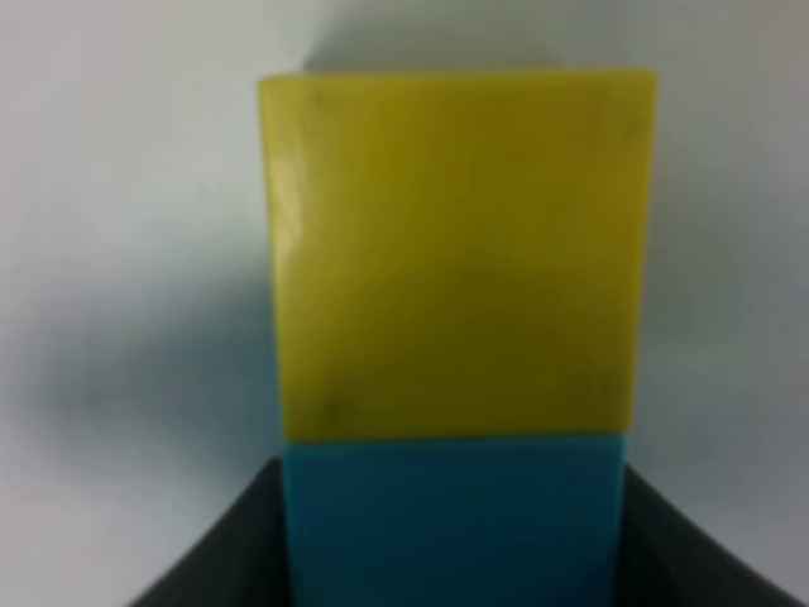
From what you can see, is the yellow block at [455, 253] too wide to fit between fingers opened to 3 centimetres?
1: Yes
2: No
1
in the photo, does the blue block at [455, 519] have to go down or up to get to the yellow block at [455, 253]?
1: up
2: down
1
